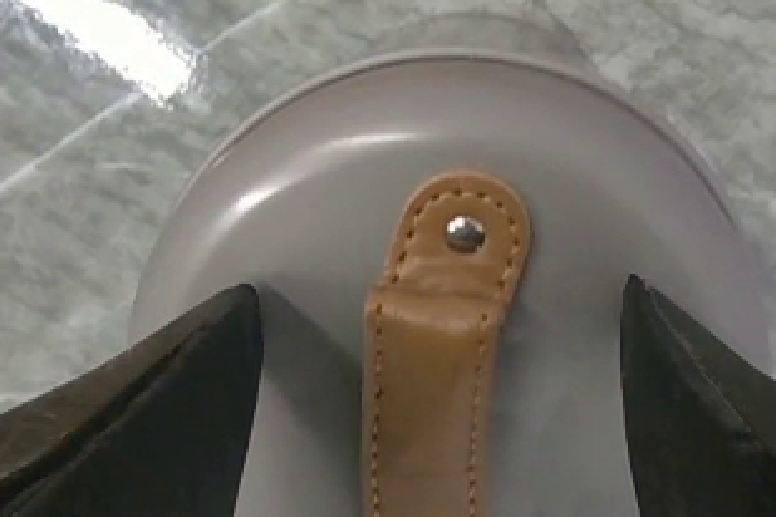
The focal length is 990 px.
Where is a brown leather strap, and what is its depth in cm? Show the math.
Location: (445, 392)
Edges: (364, 396), (488, 412)
Apparent size = √((488 − 364)² + (412 − 396)²) = 125 px
Physical size ≈ 1.8 cm
Depth = focal length × physical size ÷ apparent size = 990 × 1.8 ÷ 125 = 14.3 cm
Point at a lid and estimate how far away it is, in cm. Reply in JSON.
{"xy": [588, 219], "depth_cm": 14.6}
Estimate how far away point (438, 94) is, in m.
0.149
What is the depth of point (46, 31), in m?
0.310
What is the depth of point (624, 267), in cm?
14.7
